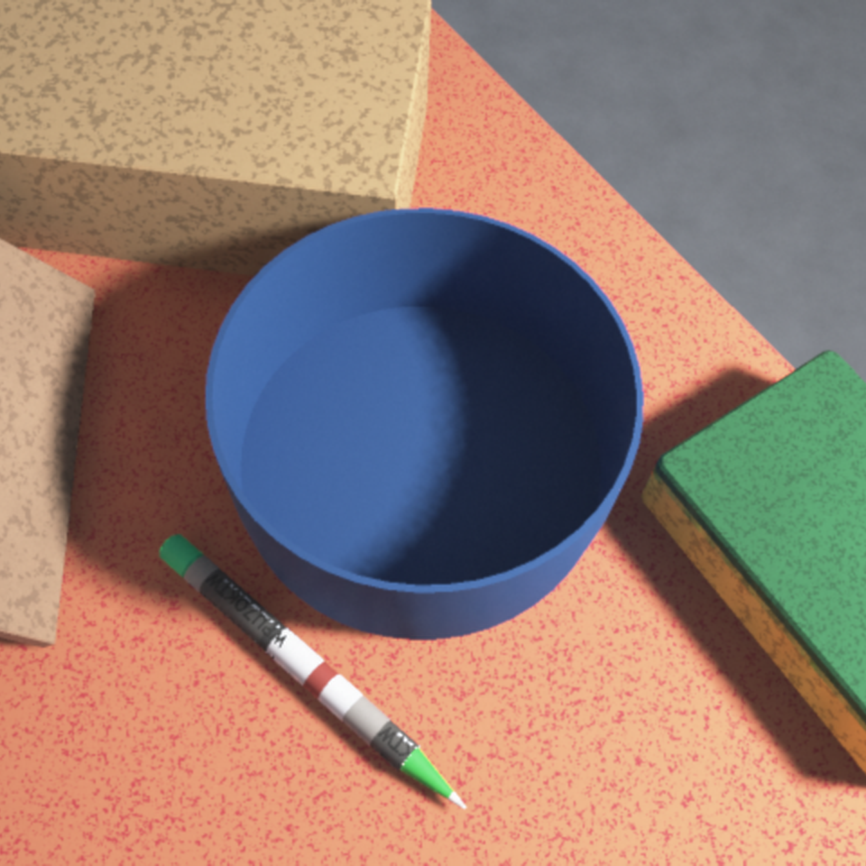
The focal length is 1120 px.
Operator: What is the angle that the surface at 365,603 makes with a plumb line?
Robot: ~1 degree
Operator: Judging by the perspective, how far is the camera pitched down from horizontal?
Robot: ~63 degrees
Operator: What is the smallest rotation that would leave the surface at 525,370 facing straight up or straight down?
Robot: ~0 degrees
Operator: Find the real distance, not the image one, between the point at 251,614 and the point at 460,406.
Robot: ~4 inches
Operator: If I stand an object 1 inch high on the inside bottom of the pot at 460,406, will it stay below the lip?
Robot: yes
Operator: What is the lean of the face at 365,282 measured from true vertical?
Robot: ~3 degrees
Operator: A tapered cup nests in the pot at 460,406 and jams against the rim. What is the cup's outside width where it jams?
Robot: ~4 inches
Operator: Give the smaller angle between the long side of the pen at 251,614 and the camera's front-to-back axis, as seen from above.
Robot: ~53 degrees
